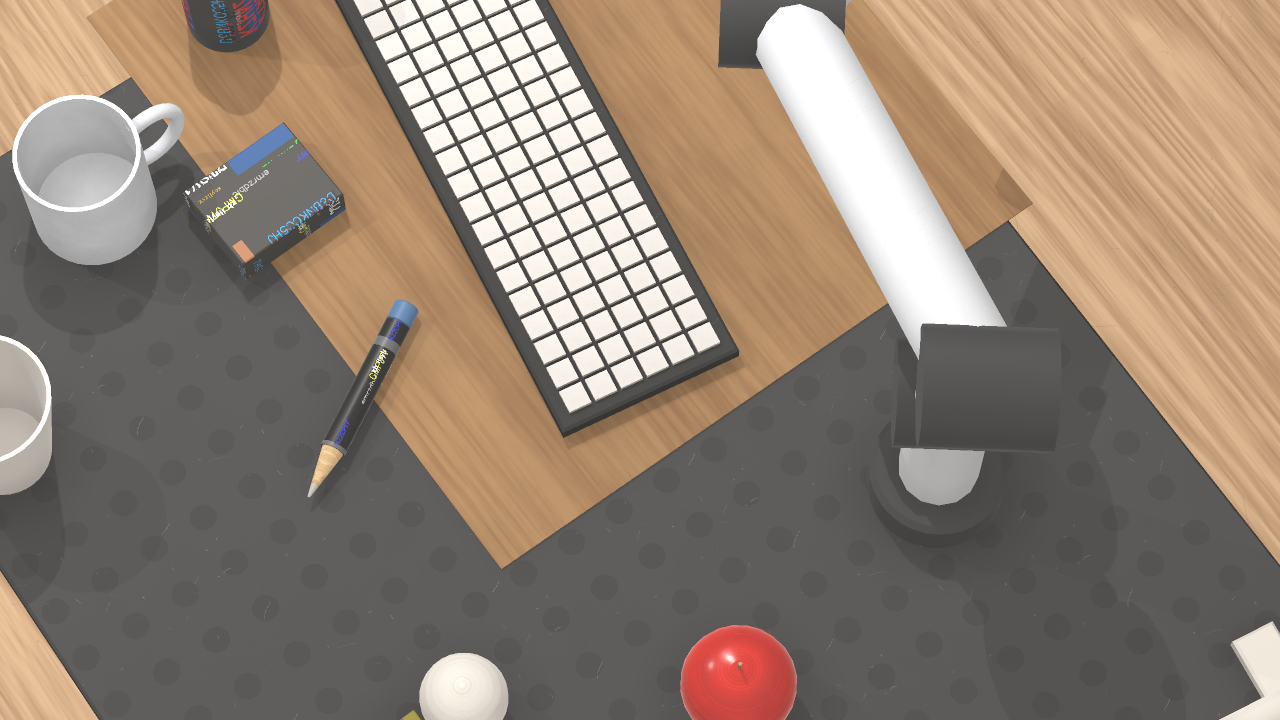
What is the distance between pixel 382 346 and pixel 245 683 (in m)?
0.242

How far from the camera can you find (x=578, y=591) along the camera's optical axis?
8.129 ft

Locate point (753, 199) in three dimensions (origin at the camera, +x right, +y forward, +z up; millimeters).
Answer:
(77, 2576, 109)

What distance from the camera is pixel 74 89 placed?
3300mm

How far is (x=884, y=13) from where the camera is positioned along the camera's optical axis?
3.327 meters

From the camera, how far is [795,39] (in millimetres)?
2237

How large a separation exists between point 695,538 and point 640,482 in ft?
0.173

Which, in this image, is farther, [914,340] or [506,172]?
[506,172]

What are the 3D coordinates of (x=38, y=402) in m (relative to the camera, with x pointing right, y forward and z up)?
(-0.392, 2.484, -0.028)

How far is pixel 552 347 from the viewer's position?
251.9 centimetres

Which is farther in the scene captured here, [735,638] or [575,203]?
[575,203]

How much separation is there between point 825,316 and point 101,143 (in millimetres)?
502

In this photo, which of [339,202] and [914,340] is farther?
[339,202]

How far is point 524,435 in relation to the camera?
251.5 centimetres

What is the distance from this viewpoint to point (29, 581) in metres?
2.480

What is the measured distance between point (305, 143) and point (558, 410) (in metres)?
0.264

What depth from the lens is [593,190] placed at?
2560 mm

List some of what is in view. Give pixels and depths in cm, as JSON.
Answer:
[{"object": "ball", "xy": [463, 689], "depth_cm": 239.5}, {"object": "box", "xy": [265, 200], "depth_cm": 254.6}]
